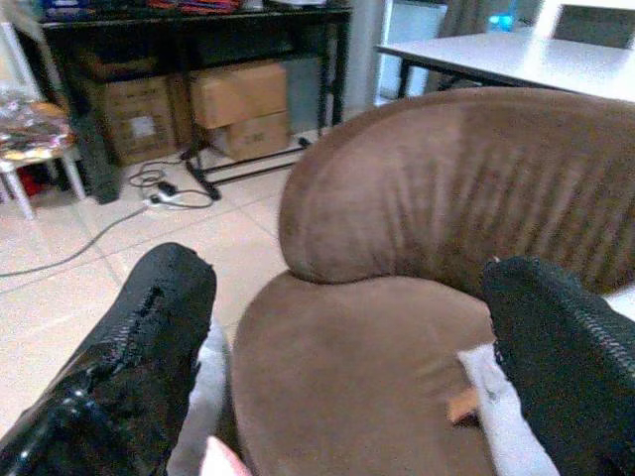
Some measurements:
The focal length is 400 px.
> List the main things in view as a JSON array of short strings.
["brown padded chair", "white item on the seat", "small orange-brown item", "cardboard boxes", "dark table", "white-topped table", "cable", "tiled floor", "black gripper fingers"]
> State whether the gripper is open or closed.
The gripper is open.
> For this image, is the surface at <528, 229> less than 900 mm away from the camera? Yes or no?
Yes
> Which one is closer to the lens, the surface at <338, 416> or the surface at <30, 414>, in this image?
surface at <30, 414>
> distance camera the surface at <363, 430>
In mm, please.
534
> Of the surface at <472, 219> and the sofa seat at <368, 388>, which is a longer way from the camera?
surface at <472, 219>
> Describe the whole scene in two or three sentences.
A brown, soft-looking chair with a ribbed backrest fills much of the view, with a white item and a small orange-brown item on its seat. Behind it are cardboard boxes under a dark table, a white-topped table, and a cable running across a light tiled floor. Two black gripper fingers reach in from the bottom of the view.
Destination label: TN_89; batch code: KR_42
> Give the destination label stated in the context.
The destination label is TN_89.
